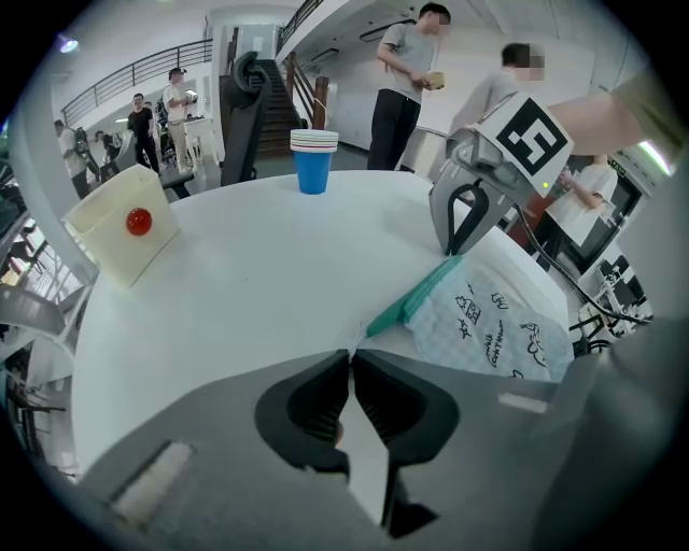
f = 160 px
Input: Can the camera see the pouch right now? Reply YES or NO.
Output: YES
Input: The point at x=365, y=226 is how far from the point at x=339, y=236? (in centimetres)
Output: 4.4 centimetres
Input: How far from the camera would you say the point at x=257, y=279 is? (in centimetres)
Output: 13.6 centimetres
